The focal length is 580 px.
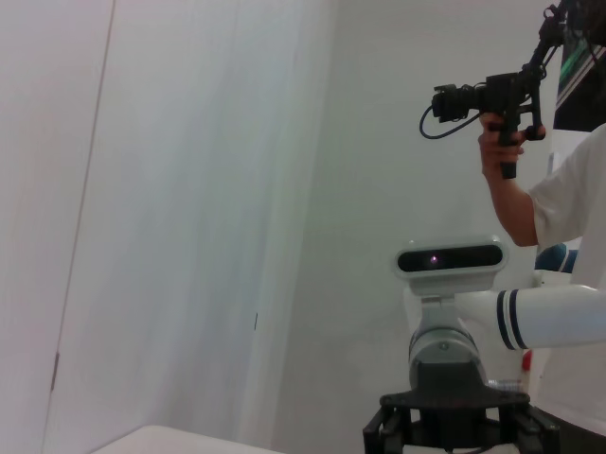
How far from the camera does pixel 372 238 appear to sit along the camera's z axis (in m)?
1.74

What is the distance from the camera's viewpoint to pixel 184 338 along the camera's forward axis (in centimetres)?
101.0

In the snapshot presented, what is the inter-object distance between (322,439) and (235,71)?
46.69 inches

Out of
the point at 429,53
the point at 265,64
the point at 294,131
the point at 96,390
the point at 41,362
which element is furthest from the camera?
the point at 429,53

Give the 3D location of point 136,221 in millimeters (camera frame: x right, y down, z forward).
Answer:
(-219, -11, 792)

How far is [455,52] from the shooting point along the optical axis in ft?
5.63

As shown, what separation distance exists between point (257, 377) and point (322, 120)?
0.79 metres

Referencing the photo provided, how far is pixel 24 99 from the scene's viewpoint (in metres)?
0.56

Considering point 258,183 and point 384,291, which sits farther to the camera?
point 384,291

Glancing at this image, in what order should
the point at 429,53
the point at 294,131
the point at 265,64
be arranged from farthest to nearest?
the point at 429,53, the point at 294,131, the point at 265,64

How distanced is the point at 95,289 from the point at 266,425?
1098mm

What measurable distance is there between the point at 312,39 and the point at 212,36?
63.6 cm

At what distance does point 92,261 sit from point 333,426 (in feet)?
4.07

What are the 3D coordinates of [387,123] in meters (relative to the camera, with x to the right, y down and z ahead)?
(0.273, -0.321, 1.744)

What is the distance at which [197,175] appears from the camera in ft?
3.12

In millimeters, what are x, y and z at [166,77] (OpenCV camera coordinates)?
(-183, -213, 809)

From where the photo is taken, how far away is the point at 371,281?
5.711 ft

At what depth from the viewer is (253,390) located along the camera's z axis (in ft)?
4.89

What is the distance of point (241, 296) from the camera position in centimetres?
128.4

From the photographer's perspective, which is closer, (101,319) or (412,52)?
(101,319)

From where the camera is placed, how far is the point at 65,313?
2.212 ft

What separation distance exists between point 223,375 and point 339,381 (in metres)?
0.59
